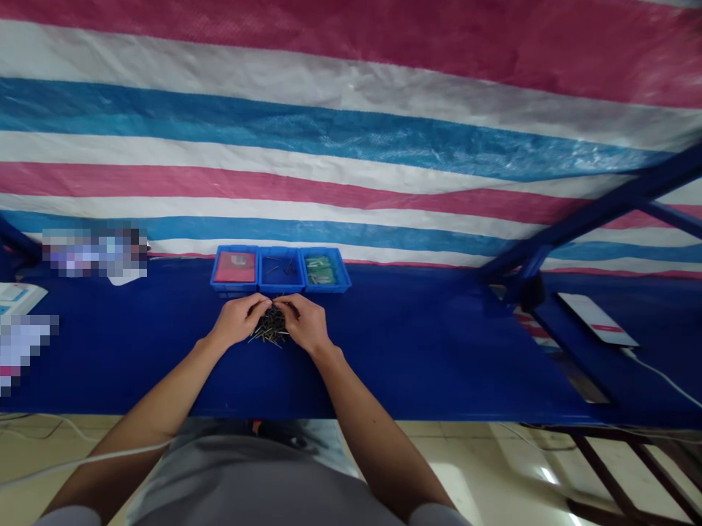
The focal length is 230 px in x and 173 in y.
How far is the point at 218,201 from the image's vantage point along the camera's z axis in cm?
40.5

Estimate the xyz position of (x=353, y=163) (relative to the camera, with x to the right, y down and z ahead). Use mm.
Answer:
(2, -215, 394)

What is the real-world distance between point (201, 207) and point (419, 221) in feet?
1.533

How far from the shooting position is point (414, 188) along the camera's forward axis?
452mm

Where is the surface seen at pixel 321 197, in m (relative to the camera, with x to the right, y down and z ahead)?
(-0.058, -0.170, 0.454)

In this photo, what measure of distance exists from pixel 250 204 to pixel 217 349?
14.35 inches

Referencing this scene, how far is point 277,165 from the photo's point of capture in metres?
0.372

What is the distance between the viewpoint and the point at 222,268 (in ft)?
1.408

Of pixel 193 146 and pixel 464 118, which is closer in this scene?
pixel 193 146

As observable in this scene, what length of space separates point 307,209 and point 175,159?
10.78 inches

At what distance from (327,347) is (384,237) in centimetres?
35.2

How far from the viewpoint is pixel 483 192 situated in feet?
1.734

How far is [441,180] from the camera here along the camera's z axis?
44.6 cm

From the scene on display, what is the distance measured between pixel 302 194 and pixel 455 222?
1.116 feet

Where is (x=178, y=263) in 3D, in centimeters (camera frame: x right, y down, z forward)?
(-41.1, 0.1, 46.1)

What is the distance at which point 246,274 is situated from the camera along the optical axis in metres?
0.438

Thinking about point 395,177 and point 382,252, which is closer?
point 395,177

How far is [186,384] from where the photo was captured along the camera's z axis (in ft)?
0.908

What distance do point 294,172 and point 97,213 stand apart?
0.396 meters

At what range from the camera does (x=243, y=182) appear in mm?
391
